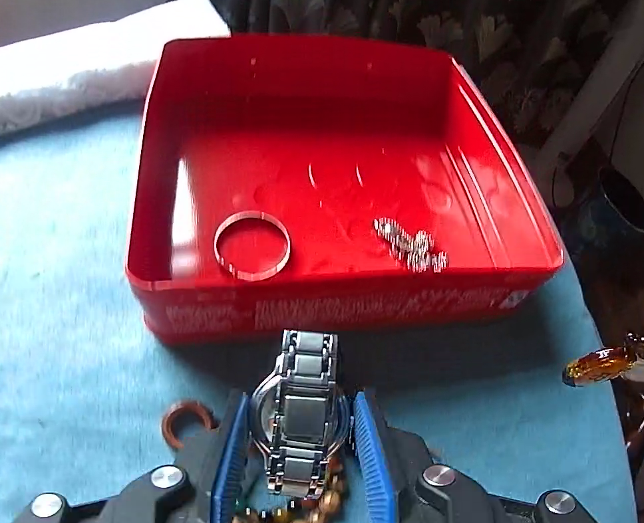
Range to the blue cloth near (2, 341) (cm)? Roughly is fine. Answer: 20
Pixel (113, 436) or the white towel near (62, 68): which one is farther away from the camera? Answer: white towel near (62, 68)
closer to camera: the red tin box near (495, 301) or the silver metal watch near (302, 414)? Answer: silver metal watch
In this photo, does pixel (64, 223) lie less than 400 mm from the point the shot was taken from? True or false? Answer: true
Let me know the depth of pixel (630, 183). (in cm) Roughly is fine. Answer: 94
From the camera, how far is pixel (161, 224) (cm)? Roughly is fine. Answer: 26
